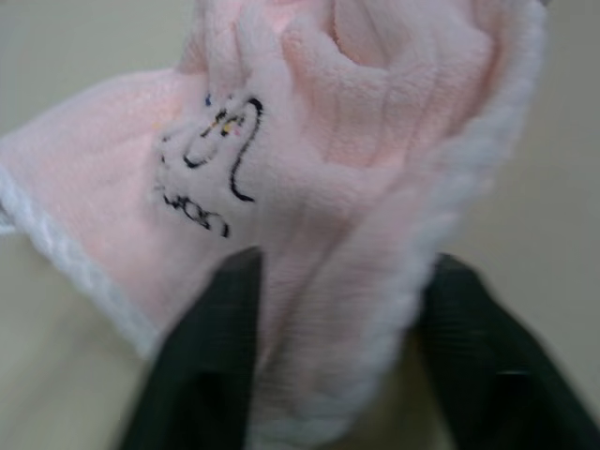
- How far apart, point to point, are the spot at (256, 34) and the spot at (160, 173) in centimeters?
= 6.0
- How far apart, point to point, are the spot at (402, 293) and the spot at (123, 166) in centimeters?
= 12.0
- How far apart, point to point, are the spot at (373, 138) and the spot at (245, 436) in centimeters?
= 7.4
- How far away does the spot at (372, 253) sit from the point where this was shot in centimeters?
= 7.7
